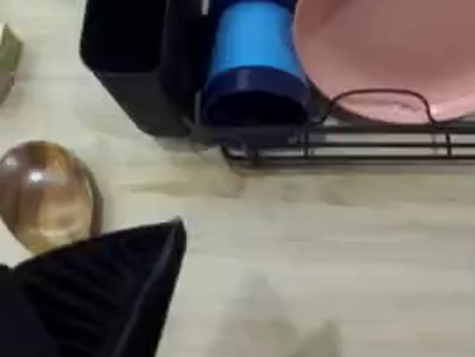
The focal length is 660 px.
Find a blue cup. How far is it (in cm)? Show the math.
Location: (257, 81)
Opposite edges: (255, 0), (255, 124)
Size in pixels = 124 − 0 = 124 px
Actual size ≈ 9.0 cm
Depth = focal length × actual size ÷ size in pixels = 660 × 9.0 ÷ 124 = 47.9 cm
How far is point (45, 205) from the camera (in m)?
0.497
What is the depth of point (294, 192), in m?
0.513
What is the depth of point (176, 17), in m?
0.442
